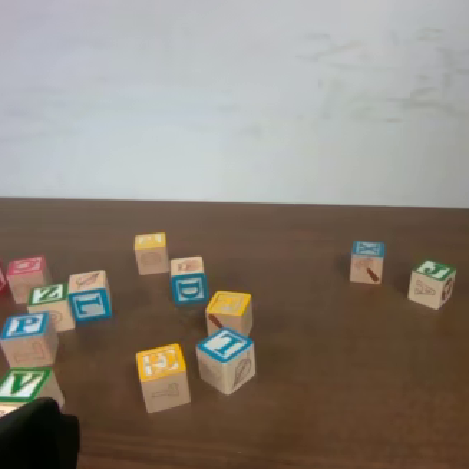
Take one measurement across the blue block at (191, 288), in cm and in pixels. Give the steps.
Actual size ≈ 3.3 cm
Edge pixels: (172, 291), (207, 287)
Size in pixels = √((207 − 172)² + (291 − 287)²) = 35 px
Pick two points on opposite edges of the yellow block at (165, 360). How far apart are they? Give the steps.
Actual size ≈ 3.0 cm
Edge pixels: (138, 368), (183, 356)
Size in pixels = √((183 − 138)² + (368 − 356)²) = 47 px
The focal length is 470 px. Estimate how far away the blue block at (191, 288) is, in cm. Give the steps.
Distance from the camera = focal length × actual size / size in pixels = 470 × 3.3 / 35 = 44.3 cm
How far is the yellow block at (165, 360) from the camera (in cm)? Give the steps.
Distance from the camera = focal length × actual size / size in pixels = 470 × 3.0 / 47 = 30.0 cm
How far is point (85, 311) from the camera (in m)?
0.406
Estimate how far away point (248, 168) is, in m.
0.625
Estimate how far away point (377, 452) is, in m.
0.293
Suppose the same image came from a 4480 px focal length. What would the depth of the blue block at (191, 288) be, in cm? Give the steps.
Distance from the camera = focal length × actual size / size in pixels = 4480 × 3.3 / 35 = 422.4 cm
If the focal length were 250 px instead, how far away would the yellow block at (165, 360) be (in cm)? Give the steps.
Distance from the camera = focal length × actual size / size in pixels = 250 × 3.0 / 47 = 16.0 cm
